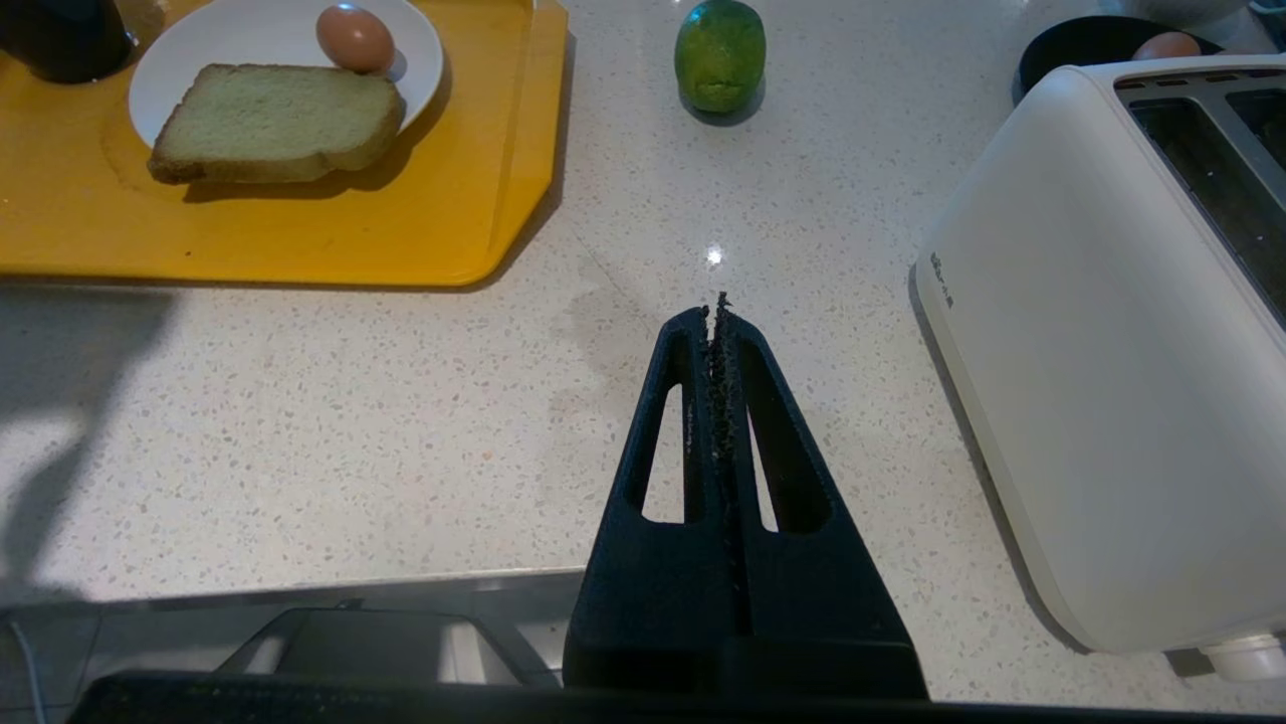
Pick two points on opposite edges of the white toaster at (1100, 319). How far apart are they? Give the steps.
True size ≈ 24.9 cm
Edges: (1100, 64), (1100, 651)
Size in pixels = 651 - 64 = 587 px
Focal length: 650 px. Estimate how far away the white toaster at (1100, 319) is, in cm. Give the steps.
Depth = focal length × true size / size in pixels = 650 × 24.9 / 587 = 27.6 cm
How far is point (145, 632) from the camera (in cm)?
30.2
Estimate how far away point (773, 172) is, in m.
0.45
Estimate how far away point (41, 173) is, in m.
0.42
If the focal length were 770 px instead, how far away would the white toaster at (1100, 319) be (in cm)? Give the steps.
Depth = focal length × true size / size in pixels = 770 × 24.9 / 587 = 32.7 cm
